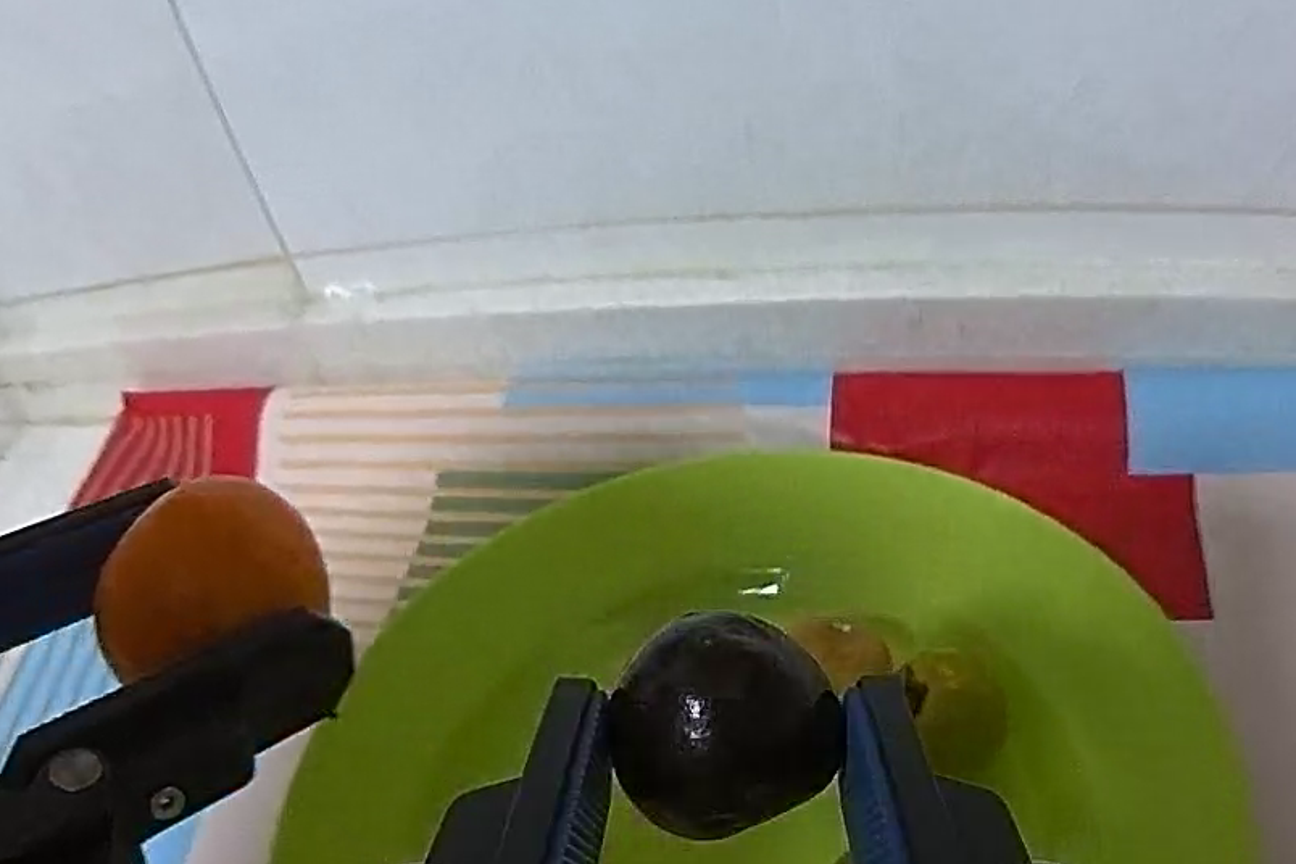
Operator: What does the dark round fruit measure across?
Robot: 28 millimeters
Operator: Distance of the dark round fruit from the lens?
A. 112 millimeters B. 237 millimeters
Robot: A.
